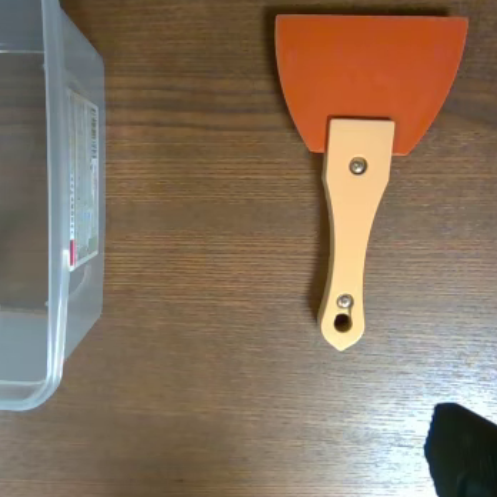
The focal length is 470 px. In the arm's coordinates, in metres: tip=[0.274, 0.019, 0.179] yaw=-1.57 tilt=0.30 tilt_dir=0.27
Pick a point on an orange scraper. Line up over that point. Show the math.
Orange scraper: at (369, 67)
Spot straight below the gripper: (228, 268)
Gap right in the picture ≈ 0.074 m
Gap up in the picture ≈ 0.112 m
Picture right, in the arm's axes = (cos(yaw), sin(yaw)) = (cos(-1.57), sin(-1.57)) = (0.001, -1.000)
Picture up, in the arm's axes = (-sin(yaw), cos(yaw)) = (1.000, 0.001)
Move = gap right × picture right + gap up × picture up = 0.074 × (0.001, -1.000) + 0.112 × (1.000, 0.001) = (0.112, -0.074) m
New position = tip + move = (0.274, 0.019) + (0.112, -0.074) = (0.386, -0.055) m
Distance to move = √(0.112² + (-0.074)²) = 0.134 m
Lined up to begin with (within 0.02 m)? 0.134 ≥ 0.02, so no
